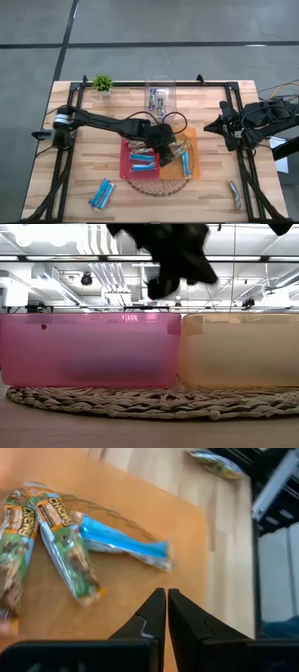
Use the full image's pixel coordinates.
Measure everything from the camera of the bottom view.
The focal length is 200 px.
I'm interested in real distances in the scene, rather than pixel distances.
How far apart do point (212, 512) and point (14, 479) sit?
29.8 centimetres

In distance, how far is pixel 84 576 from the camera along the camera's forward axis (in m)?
0.202

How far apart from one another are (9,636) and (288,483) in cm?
61.6

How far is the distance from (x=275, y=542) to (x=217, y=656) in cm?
230.8

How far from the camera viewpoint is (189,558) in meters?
0.313

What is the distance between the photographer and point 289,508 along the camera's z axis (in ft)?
1.703

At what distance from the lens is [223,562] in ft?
1.135

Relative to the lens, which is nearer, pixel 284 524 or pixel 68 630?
pixel 68 630

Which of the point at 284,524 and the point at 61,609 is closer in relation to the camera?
the point at 61,609

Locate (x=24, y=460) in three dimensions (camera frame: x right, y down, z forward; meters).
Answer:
(-0.143, -0.113, 0.228)

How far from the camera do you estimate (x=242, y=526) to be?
0.395 meters

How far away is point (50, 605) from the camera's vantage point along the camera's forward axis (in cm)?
20.3

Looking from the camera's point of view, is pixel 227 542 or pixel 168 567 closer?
pixel 168 567

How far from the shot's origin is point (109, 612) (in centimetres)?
23.0

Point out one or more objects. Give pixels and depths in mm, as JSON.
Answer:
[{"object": "blue bar", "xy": [124, 544], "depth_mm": 229}]

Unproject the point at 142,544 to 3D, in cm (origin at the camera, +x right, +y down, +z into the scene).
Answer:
(-0.9, -1.8, 24.1)

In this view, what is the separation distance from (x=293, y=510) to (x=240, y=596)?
0.342m

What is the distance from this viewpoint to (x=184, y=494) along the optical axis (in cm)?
34.1
